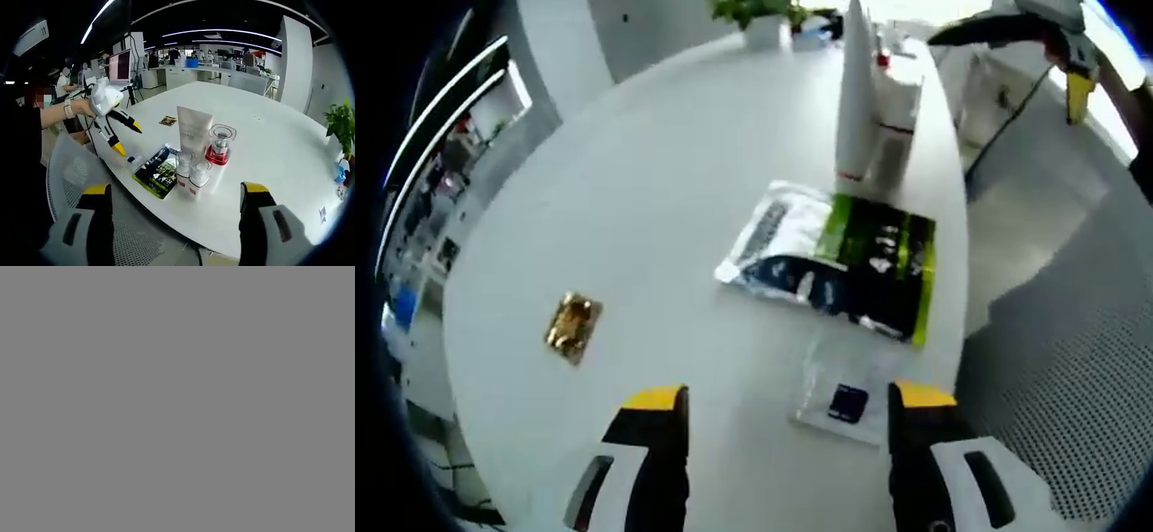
1. I need to know which is nearer the camera, the tall white tube at <194, 133> or the surface at <272, 112>.
tall white tube at <194, 133>
2. How far back is the surface at <183, 74> relative to the surface at <122, 129>, as seen by the camera? [mm] Leave out the unit.
2192
3. closer to camera: the surface at <134, 196> or the surface at <232, 42>?
surface at <134, 196>
4. Based on this photo, what's the distance between the tall white tube at <194, 133> and the surface at <112, 135>? [mm] Leave out the unit.
215
5. Along the viewing direction, how far away is the surface at <145, 211>? [mm] Leave out the unit.
210
6. The surface at <112, 135> — depth? [mm] Leave out the unit.
272
7. What is the distance between the surface at <183, 74> and the surface at <272, 112>, measured point to point? [mm] Leave out the unit.
2540
